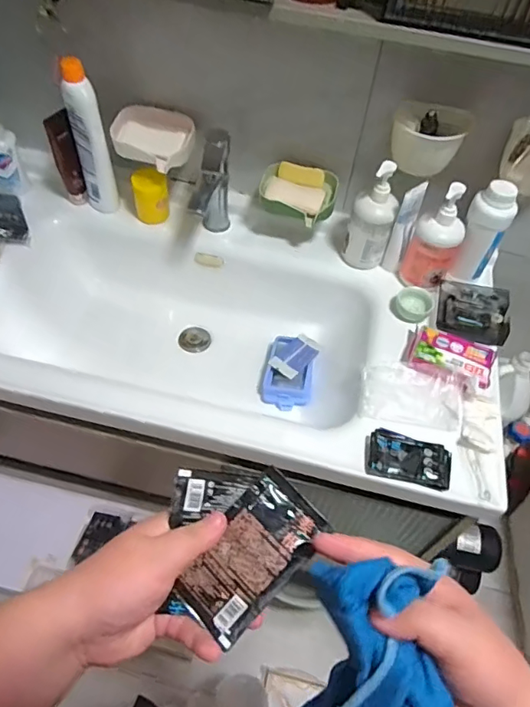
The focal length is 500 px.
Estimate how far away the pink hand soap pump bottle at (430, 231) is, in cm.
78.4
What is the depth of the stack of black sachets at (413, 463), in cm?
66.3
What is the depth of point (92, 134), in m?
0.831
